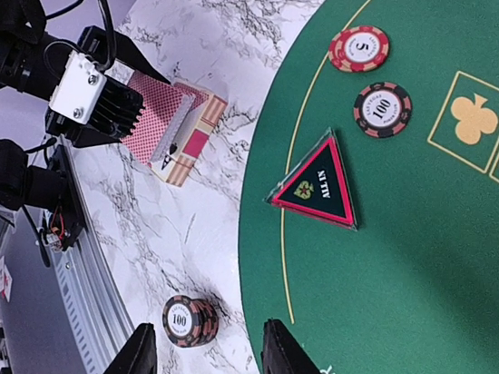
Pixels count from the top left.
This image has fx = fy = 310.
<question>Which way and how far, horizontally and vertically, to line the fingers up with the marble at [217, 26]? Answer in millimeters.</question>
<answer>right 12 mm, up 100 mm</answer>
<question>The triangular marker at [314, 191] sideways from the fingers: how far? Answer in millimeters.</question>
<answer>right 71 mm</answer>
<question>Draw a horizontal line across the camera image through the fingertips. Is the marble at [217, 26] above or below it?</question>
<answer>above</answer>
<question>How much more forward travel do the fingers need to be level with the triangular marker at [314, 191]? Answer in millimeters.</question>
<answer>113 mm</answer>
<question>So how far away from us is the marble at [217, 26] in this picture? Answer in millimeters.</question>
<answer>318 mm</answer>
